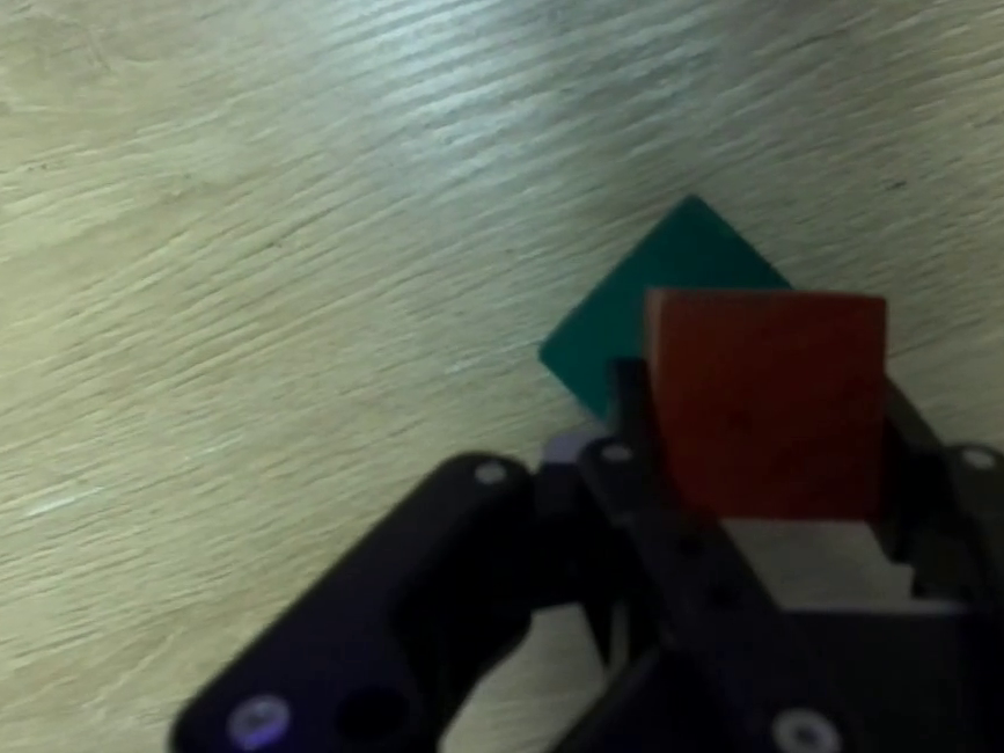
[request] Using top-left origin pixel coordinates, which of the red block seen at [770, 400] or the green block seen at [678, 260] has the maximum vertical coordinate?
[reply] The red block
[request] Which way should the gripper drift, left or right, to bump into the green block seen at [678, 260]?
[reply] Right
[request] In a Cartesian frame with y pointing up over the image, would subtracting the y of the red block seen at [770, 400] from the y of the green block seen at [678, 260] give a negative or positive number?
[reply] Positive
